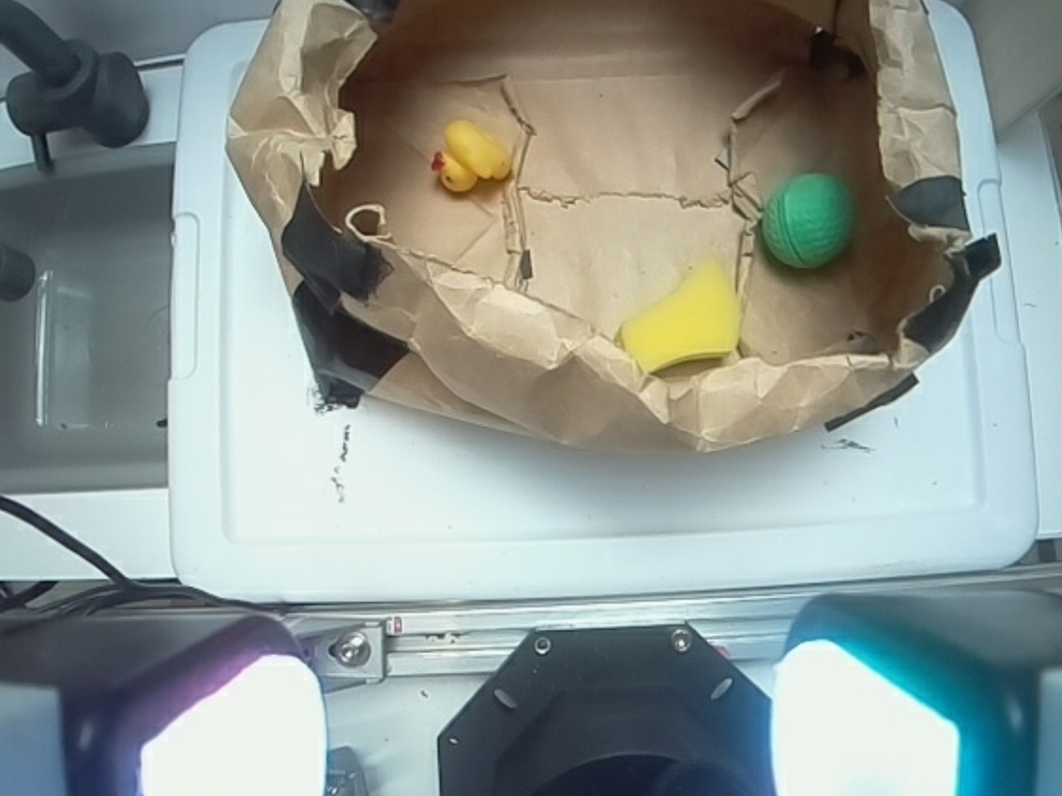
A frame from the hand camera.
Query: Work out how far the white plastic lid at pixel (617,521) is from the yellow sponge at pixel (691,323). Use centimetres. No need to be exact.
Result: 9cm.
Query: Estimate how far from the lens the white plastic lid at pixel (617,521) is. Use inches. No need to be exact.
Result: 11in.
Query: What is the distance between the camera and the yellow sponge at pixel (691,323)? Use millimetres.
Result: 271mm.
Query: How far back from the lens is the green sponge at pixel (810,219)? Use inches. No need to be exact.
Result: 10in.
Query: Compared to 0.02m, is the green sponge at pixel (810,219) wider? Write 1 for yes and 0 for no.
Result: 1
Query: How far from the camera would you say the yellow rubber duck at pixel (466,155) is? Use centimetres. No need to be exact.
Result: 29cm.
